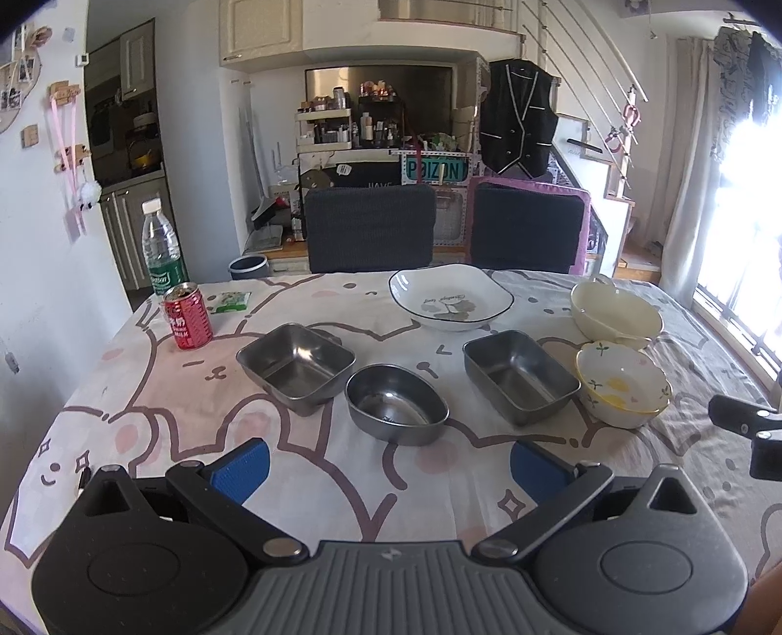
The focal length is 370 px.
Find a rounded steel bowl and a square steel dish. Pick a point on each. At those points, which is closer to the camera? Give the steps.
Rounded steel bowl: pixel (392, 404), depth ≈ 43.3 cm
Square steel dish: pixel (509, 367), depth ≈ 49.4 cm
Comparison: 43.3 < 49.4
Closer to the camera: rounded steel bowl
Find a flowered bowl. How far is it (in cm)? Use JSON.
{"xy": [625, 389], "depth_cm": 43.9}
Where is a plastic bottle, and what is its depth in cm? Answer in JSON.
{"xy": [159, 237], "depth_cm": 49.5}
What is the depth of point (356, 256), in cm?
109.0
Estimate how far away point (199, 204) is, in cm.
193.2
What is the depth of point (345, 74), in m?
1.865
